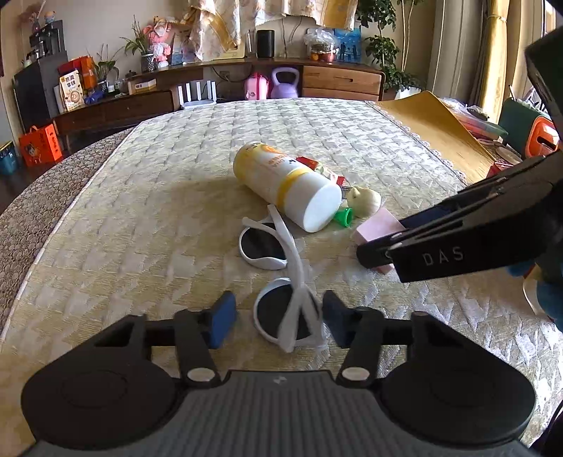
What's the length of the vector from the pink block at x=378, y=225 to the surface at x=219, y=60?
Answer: The pink block at x=378, y=225 and the surface at x=219, y=60 are 180.5 centimetres apart.
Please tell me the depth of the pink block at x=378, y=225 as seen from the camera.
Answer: In camera coordinates, the pink block at x=378, y=225 has a depth of 19.4 centimetres.
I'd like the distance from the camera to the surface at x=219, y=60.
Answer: Measured from the camera, the surface at x=219, y=60 is 147.7 centimetres away.
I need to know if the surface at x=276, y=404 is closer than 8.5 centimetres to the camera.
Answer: Yes.
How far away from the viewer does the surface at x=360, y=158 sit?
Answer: Along the camera's viewing axis, the surface at x=360, y=158 is 33.0 centimetres out.
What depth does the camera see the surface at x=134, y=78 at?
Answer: In camera coordinates, the surface at x=134, y=78 has a depth of 137.3 centimetres.
